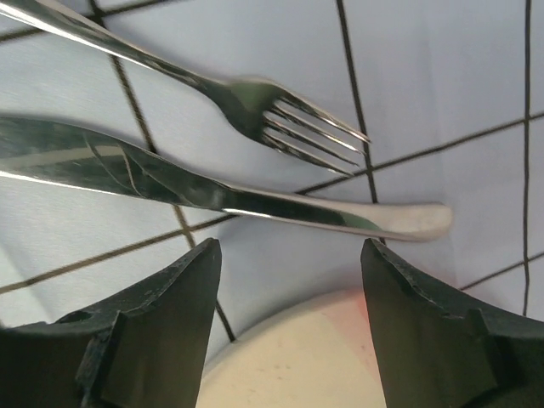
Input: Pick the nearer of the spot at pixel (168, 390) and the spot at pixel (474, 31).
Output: spot at pixel (168, 390)
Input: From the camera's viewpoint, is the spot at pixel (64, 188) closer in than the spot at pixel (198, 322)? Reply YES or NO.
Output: NO
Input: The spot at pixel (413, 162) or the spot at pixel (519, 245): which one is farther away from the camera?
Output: spot at pixel (519, 245)
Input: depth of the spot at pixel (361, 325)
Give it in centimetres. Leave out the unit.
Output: 17.9
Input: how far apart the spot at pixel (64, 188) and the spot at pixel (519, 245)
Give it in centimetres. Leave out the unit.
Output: 22.0
